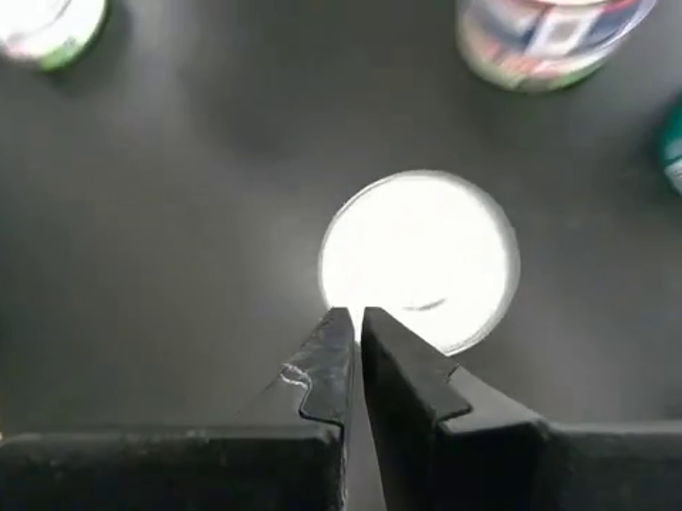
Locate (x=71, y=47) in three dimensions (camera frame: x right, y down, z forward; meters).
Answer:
(-0.178, -0.137, 0.295)

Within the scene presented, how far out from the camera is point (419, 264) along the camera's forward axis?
0.793 feet

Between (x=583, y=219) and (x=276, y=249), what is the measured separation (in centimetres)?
16.0

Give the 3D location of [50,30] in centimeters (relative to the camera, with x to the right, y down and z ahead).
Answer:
(-18.4, -14.2, 28.1)

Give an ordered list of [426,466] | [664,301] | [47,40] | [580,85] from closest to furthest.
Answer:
[426,466], [664,301], [580,85], [47,40]

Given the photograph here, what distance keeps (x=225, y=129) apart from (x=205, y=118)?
1.6 cm

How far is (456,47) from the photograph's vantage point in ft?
0.856

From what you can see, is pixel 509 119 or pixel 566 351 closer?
pixel 566 351

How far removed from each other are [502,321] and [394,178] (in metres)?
0.093

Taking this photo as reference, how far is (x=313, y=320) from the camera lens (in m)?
0.250

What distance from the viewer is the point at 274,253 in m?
0.259

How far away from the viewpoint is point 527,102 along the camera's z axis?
9.80 inches

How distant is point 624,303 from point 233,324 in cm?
19.8

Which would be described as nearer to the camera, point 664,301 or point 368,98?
point 664,301

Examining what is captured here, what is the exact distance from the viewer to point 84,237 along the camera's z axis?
0.283m

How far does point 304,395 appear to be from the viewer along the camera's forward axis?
0.066m

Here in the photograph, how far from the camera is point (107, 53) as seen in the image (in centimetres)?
30.4

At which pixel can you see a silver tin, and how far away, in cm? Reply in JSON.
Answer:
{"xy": [419, 278], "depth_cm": 24.1}
